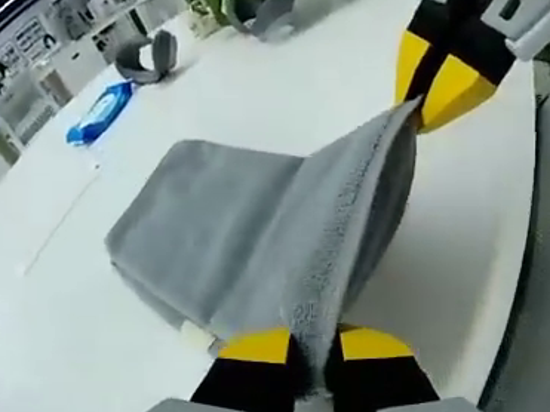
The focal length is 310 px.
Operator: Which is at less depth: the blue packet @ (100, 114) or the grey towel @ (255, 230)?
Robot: grey towel
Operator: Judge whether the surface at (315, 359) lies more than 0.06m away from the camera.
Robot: yep
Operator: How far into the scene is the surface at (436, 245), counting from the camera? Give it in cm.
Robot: 22.7
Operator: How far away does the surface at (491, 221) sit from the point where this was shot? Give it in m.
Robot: 0.218
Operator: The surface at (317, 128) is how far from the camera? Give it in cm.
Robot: 35.4
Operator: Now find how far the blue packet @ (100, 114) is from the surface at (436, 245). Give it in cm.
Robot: 65.4
